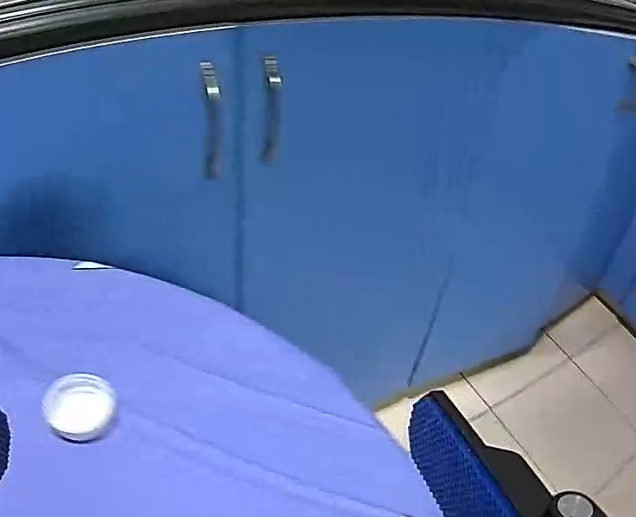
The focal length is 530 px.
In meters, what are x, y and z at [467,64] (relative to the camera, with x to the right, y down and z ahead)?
(0.185, -0.225, 0.586)

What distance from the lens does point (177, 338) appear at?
330 millimetres

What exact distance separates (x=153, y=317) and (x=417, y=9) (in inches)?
15.91

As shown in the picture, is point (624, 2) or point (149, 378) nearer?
point (149, 378)

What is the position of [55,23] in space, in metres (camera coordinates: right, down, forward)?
(-0.189, -0.179, 0.334)

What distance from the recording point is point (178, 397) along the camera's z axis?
29.4 centimetres

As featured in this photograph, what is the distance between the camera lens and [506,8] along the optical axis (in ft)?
1.860

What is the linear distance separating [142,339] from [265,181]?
0.823ft

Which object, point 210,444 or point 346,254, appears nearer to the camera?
point 210,444

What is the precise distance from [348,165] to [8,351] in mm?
400

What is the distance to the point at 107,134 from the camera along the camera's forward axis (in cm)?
40.7

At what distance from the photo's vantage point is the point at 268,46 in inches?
17.48

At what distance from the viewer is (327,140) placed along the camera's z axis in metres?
0.542

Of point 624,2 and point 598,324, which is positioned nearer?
point 624,2

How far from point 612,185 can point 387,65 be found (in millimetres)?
722

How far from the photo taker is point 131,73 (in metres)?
0.388

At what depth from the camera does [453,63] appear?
1.881 feet

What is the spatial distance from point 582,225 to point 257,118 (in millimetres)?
782

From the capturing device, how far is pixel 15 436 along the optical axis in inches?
9.89

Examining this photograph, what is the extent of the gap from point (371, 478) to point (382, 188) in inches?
16.38

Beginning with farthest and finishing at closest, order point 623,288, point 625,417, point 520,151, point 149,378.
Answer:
point 623,288, point 625,417, point 520,151, point 149,378

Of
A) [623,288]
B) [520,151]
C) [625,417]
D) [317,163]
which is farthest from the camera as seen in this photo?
[623,288]

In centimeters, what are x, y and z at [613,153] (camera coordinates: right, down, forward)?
(57.8, -19.3, 89.7)
